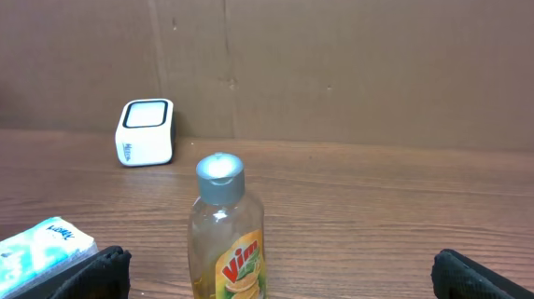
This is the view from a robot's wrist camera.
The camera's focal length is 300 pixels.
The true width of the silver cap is 1.2 inches.
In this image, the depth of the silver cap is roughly 7.7 inches.
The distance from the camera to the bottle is 8.1 inches.
